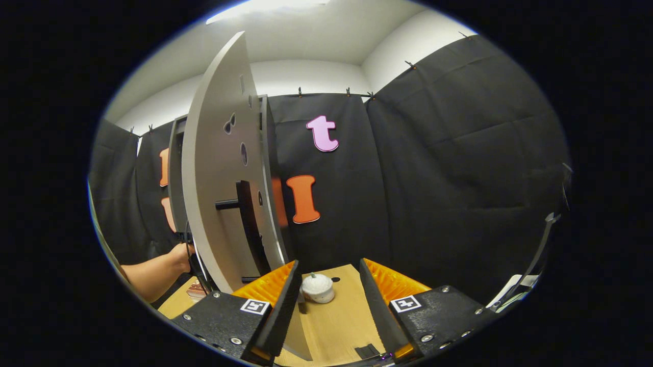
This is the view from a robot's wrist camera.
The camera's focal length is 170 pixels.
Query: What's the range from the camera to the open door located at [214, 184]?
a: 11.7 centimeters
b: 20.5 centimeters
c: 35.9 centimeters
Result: a
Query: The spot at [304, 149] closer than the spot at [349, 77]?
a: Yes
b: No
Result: a
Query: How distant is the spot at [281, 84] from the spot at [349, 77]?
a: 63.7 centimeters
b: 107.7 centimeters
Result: a
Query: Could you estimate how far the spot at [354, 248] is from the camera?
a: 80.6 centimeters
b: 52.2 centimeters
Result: a
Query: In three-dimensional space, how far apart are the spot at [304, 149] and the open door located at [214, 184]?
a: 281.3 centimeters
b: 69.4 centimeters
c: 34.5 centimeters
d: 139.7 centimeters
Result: b
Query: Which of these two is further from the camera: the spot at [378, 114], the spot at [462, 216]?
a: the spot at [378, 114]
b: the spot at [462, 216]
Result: a
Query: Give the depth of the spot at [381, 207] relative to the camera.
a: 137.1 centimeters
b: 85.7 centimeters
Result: b
